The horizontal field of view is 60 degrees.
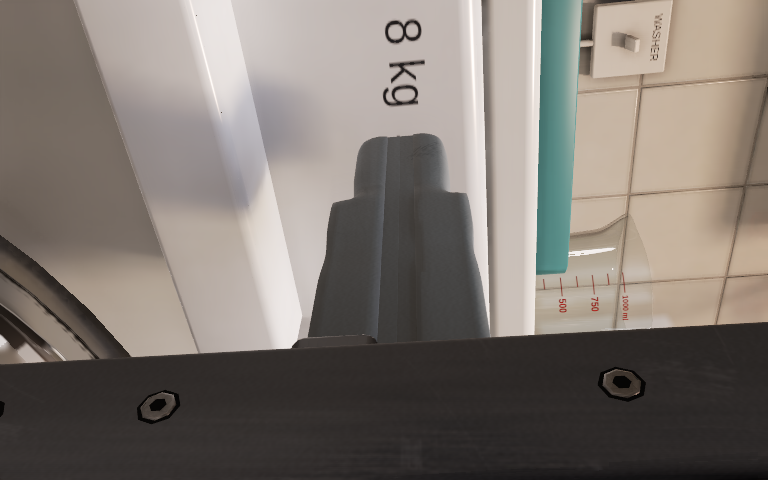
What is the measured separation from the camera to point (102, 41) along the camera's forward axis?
133 millimetres

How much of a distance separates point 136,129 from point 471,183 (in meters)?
0.085

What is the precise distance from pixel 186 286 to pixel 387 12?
0.273 feet

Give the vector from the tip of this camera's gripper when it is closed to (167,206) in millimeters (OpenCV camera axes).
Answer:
(-55, 9, -9)

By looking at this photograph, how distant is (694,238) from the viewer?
93.5cm

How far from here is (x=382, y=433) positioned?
6.8 cm

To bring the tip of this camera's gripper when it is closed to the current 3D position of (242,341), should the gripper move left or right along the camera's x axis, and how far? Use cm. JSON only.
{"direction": "left", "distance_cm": 4.3}

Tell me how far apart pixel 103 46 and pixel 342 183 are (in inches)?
2.70

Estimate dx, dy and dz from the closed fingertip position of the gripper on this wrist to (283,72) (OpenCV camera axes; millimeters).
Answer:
(-30, -24, 0)

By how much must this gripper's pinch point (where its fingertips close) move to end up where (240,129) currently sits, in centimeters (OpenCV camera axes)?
(-3.8, -0.9, -0.9)

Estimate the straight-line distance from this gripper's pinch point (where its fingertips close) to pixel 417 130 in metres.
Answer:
0.014

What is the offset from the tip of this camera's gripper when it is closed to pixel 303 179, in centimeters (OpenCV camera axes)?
(-2.7, 0.0, 1.6)

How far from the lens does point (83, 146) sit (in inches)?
9.70

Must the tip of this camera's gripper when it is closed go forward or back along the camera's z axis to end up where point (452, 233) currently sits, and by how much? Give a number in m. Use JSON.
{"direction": "back", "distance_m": 0.044}

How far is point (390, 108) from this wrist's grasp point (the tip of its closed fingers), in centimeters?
1.7

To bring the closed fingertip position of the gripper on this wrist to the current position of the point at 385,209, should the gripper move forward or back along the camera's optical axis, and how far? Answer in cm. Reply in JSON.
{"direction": "back", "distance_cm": 3.3}

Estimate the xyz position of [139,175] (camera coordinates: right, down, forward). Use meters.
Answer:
(-0.055, -0.015, 0.150)

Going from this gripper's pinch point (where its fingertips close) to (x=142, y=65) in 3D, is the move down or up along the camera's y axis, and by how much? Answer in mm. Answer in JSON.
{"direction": "up", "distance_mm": 19}

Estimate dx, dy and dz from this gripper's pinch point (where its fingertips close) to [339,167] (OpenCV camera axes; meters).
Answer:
(-0.017, -0.003, 0.014)

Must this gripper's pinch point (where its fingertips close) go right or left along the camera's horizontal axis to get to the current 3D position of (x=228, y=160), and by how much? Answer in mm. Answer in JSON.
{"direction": "left", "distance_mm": 40}
